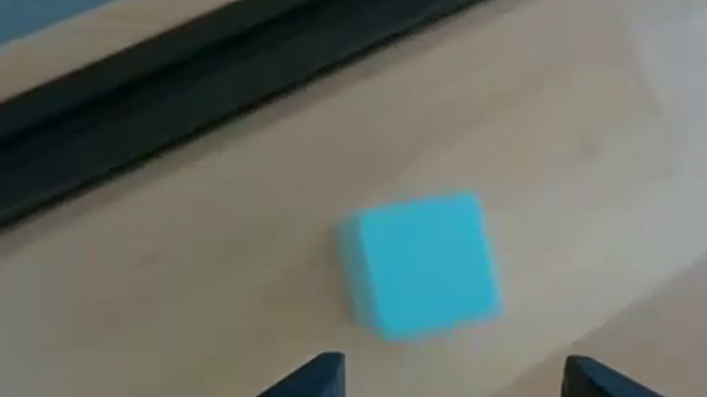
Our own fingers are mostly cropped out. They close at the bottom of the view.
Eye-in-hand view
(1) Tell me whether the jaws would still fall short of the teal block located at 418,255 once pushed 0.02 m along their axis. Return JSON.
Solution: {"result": true}
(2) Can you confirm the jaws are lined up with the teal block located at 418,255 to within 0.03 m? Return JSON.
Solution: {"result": true}
